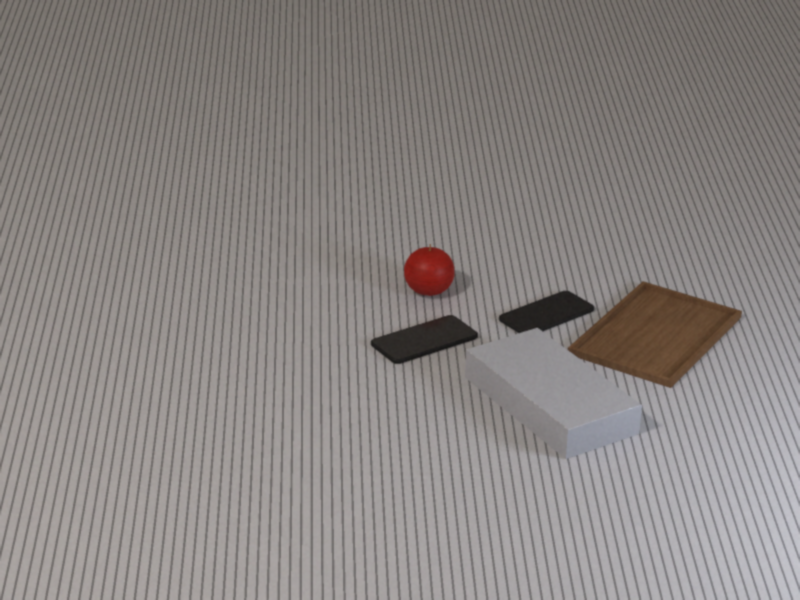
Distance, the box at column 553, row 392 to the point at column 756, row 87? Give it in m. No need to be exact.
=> 1.3 metres
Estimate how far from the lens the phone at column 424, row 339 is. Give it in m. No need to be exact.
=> 2.9 metres
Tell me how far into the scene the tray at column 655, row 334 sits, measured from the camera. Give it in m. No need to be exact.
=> 2.9 metres
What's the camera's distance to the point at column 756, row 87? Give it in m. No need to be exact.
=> 3.7 metres
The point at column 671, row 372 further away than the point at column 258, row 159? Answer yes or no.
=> no
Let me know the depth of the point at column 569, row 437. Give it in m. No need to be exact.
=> 2.6 metres
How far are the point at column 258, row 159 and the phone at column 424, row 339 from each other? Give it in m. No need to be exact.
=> 0.7 metres
